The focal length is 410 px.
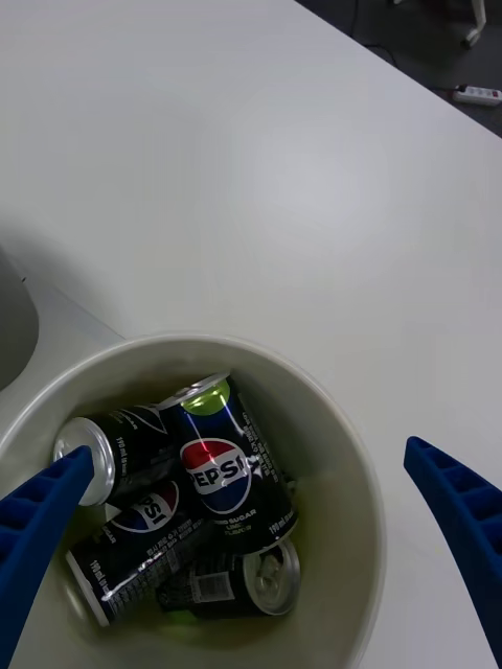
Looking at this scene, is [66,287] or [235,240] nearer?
[66,287]

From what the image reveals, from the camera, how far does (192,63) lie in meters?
0.579

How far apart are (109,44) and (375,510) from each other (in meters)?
0.664

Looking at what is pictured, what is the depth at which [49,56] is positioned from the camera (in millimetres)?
546

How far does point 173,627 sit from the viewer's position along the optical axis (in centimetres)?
27.9

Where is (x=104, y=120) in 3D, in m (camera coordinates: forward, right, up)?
(0.530, -0.186, 0.283)

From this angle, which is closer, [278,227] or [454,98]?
[278,227]

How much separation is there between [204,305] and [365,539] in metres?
0.317

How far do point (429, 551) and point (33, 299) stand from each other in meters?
0.510

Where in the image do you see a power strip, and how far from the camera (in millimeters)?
[479, 94], 1818 millimeters

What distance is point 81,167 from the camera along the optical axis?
0.506 meters

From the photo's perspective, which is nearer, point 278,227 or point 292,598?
point 292,598

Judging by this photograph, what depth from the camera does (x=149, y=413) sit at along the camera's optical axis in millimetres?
264

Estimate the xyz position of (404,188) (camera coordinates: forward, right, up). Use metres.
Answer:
(0.568, 0.219, 0.207)

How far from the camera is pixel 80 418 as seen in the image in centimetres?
23.8

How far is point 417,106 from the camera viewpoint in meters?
0.617

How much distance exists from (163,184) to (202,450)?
388mm

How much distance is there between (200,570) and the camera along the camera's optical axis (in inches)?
10.81
